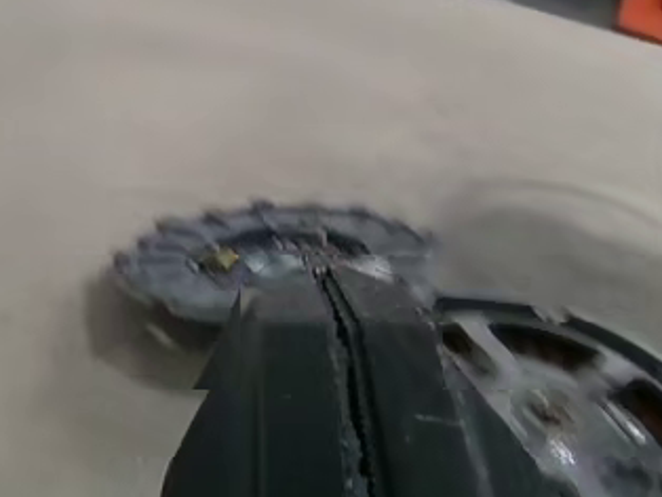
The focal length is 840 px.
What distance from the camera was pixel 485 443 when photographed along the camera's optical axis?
0.068m

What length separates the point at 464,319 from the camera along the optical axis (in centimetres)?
21.8

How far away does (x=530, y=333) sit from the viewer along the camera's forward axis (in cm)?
21.9

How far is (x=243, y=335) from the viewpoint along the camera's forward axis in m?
0.078

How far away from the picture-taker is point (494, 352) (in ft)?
0.677

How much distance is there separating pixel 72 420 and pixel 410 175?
0.188 meters

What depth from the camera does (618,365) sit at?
220mm

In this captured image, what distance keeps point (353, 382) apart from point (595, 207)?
29.7 cm

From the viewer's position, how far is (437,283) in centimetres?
26.4

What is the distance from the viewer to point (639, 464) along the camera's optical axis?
0.193m

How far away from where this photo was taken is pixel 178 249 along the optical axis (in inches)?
9.28

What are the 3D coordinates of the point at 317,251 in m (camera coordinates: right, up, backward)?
(-0.004, -0.001, -0.237)

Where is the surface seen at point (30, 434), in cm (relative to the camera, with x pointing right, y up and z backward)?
(-6.8, -4.3, -18.3)

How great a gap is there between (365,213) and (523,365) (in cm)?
7.9

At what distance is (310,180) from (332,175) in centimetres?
1.1

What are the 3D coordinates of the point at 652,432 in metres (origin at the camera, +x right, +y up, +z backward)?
(0.078, -0.045, -0.212)
